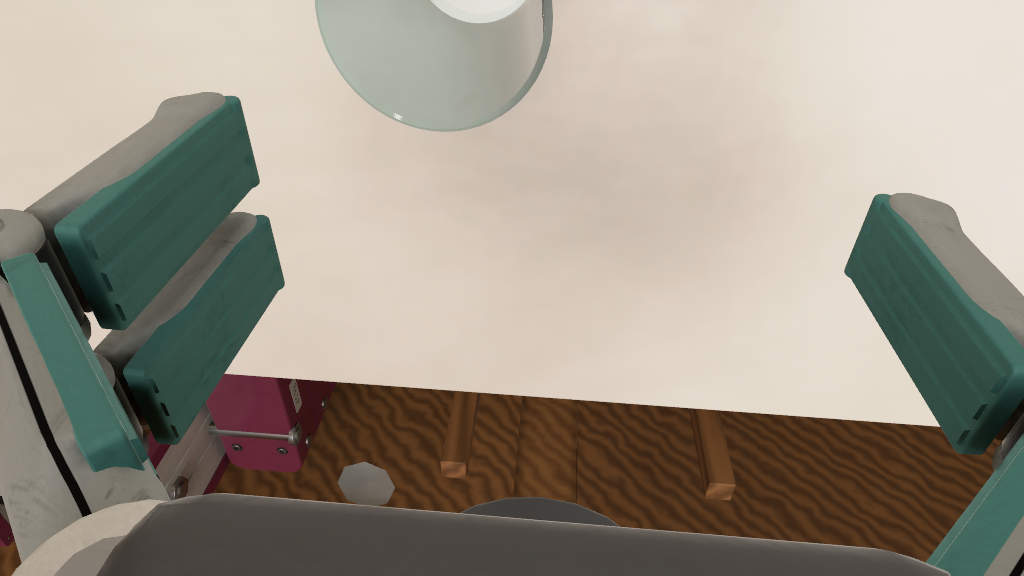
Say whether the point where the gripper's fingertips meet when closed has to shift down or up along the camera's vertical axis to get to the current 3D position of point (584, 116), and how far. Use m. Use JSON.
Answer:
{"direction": "up", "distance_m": 0.056}

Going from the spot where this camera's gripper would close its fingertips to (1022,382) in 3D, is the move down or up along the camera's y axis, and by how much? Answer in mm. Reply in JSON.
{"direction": "down", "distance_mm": 28}

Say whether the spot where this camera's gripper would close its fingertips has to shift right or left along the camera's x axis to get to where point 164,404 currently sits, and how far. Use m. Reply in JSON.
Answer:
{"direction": "left", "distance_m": 0.065}

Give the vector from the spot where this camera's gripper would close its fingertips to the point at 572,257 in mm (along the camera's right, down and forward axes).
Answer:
(21, 0, 179)

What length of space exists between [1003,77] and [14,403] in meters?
0.310

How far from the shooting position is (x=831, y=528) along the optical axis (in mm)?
1079

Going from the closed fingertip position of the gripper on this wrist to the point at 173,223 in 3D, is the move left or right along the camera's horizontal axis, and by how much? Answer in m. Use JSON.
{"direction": "left", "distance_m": 0.063}

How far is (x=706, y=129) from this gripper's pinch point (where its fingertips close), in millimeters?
161

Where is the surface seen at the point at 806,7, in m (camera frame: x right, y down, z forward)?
(0.107, -0.102, 0.235)

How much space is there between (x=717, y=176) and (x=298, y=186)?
18.9 centimetres

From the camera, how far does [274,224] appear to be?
31.4cm

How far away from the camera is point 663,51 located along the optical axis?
249 mm

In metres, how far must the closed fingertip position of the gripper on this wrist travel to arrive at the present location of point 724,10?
0.154

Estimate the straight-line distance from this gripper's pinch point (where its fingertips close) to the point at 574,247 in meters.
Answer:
0.177

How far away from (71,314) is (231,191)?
0.168 ft

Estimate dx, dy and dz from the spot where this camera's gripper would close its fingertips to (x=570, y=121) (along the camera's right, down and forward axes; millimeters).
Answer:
(16, -54, 137)

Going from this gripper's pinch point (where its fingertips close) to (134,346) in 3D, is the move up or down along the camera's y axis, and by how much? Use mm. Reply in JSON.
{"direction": "down", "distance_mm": 25}

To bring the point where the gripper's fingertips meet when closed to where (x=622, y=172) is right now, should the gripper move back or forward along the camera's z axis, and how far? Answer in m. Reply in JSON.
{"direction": "forward", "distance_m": 0.150}

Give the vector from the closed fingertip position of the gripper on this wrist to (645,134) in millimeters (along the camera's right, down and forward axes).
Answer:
(47, -49, 138)

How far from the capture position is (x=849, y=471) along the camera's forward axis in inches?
46.09
